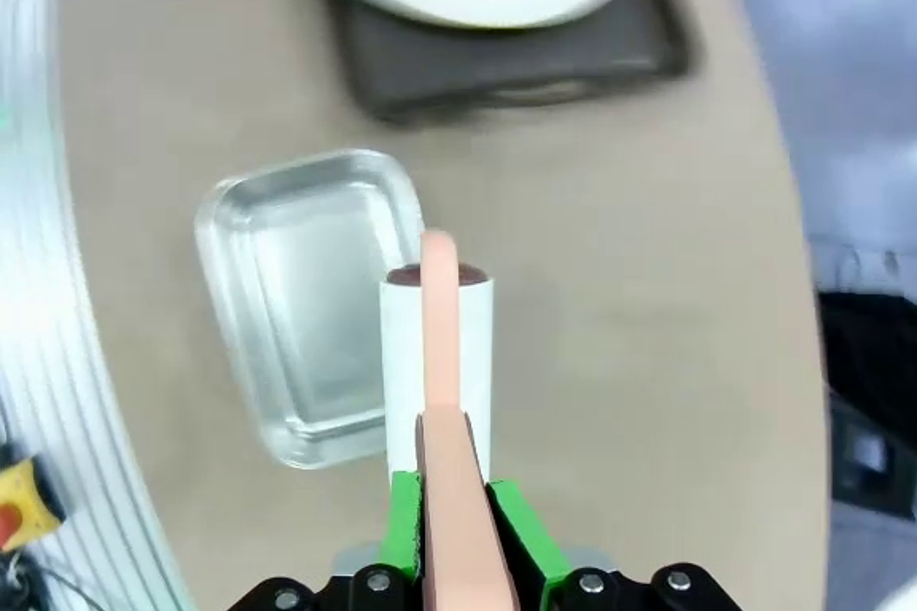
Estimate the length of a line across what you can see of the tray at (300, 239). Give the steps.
True size ≈ 18.8 cm
Edge pixels: (292, 165), (368, 454)
Size in the image = sqrt((368 - 292)^2 + (454 - 165)^2) = 299 px
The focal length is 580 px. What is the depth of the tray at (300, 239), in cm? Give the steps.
Distance = focal length * true size / size in the image = 580 * 18.8 / 299 = 36.5 cm
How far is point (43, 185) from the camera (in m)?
0.449
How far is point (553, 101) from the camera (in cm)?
40.3
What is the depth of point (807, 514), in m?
0.503
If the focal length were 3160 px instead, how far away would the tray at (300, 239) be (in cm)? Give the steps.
Distance = focal length * true size / size in the image = 3160 * 18.8 / 299 = 198.7 cm
